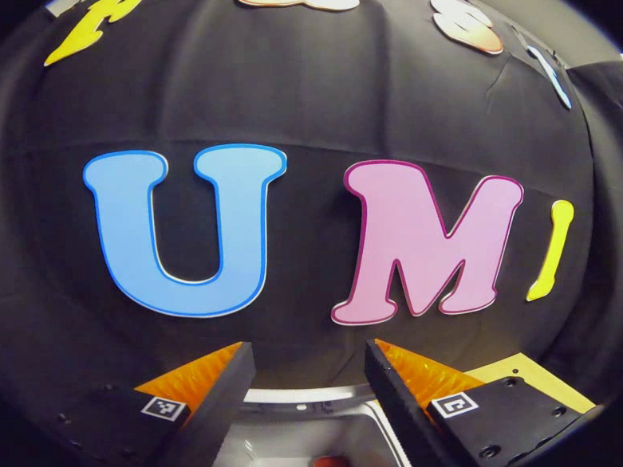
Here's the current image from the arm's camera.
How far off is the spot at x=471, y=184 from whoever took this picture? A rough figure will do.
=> 35 centimetres
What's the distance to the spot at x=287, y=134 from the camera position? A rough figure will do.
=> 32 centimetres
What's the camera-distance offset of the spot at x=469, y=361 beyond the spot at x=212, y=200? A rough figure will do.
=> 15 centimetres
